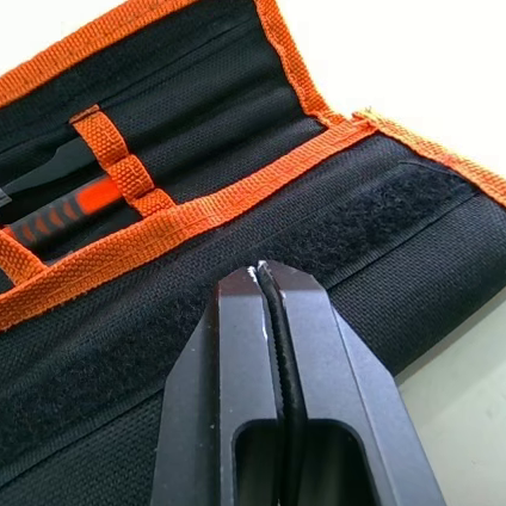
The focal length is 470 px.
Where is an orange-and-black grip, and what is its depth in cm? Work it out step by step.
Position in the image: (68, 211)
Opposite edges: (17, 239), (116, 186)
Size in pixels = √((116 − 17)² + (239 − 186)²) = 112 px
Physical size ≈ 3.2 cm
Depth = focal length × physical size ÷ size in pixels = 470 × 3.2 ÷ 112 = 13.4 cm
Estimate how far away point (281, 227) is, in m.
0.119
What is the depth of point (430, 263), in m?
0.106
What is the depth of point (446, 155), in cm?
12.5
